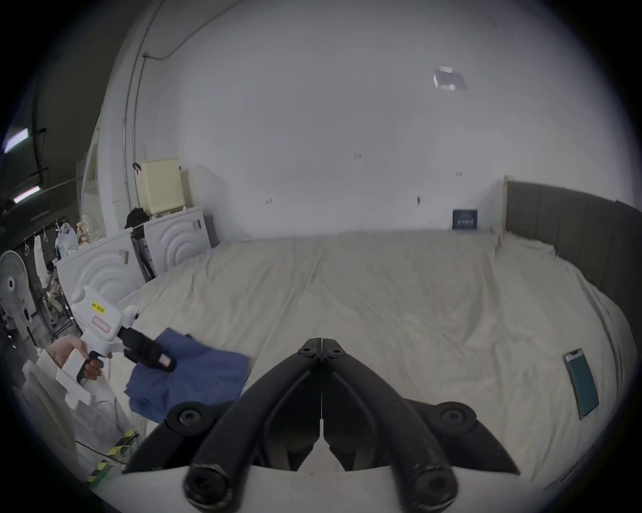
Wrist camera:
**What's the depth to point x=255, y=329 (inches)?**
About 16 inches from the camera.

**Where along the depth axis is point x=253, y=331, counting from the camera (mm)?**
Around 395 millimeters.

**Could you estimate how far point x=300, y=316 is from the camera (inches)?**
Around 17 inches.

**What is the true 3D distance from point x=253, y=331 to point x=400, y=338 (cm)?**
Around 32 centimeters.

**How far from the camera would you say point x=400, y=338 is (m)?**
0.32 meters, roughly.

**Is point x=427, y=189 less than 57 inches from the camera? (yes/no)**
yes

